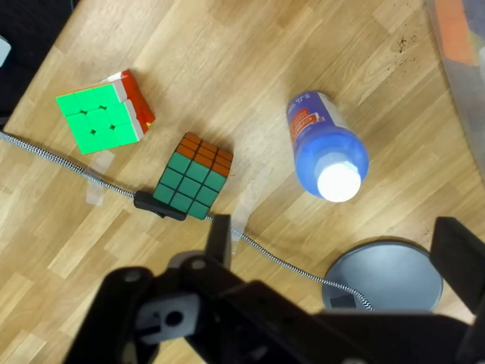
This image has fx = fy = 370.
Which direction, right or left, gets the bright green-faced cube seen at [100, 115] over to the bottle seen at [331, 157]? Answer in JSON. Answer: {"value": "right"}
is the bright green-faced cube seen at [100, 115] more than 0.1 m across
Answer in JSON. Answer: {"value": false}
